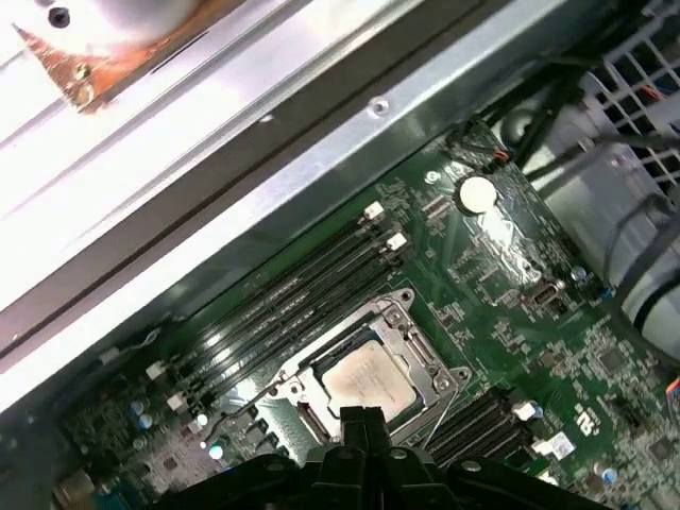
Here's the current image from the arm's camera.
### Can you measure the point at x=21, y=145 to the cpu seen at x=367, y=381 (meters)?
0.265 m.

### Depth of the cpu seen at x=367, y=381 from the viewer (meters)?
0.234 m.

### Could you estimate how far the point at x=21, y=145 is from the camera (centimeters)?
26.9 cm.

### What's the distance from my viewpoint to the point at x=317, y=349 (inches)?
9.5 in.

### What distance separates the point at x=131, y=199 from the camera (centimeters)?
27.0 cm.

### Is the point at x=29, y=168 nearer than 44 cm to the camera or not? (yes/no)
Yes.

